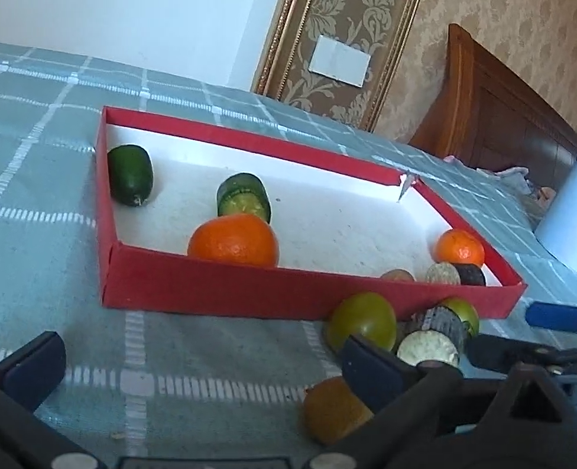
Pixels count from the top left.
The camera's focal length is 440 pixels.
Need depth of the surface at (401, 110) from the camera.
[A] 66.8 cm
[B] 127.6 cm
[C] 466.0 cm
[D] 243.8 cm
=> B
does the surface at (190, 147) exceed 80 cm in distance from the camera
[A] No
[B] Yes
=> A
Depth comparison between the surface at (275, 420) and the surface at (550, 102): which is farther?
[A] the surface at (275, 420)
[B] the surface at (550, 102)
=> B
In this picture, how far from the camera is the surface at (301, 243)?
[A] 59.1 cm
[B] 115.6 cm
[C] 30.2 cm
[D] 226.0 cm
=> C
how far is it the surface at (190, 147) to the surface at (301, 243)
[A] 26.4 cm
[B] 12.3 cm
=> B
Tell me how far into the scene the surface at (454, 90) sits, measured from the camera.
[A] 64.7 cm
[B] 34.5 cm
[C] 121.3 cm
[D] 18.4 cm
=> C
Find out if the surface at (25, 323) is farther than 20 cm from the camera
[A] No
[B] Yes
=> A
